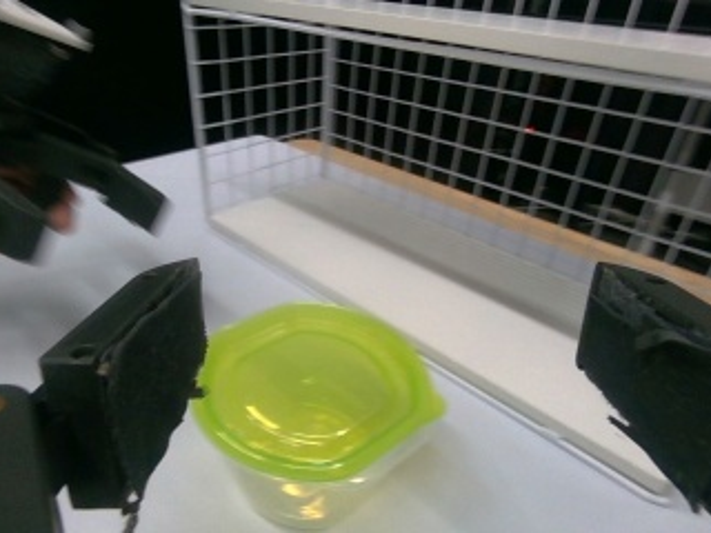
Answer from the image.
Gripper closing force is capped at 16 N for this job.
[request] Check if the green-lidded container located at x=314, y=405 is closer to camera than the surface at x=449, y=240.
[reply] Yes
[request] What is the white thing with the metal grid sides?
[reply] A wire rack
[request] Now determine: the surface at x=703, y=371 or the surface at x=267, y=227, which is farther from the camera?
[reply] The surface at x=267, y=227
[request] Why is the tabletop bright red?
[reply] It isn't red; the tabletop is white
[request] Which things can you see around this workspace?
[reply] A lidded container, a wire rack, a white table and black gripper parts
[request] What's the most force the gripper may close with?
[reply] 16 N
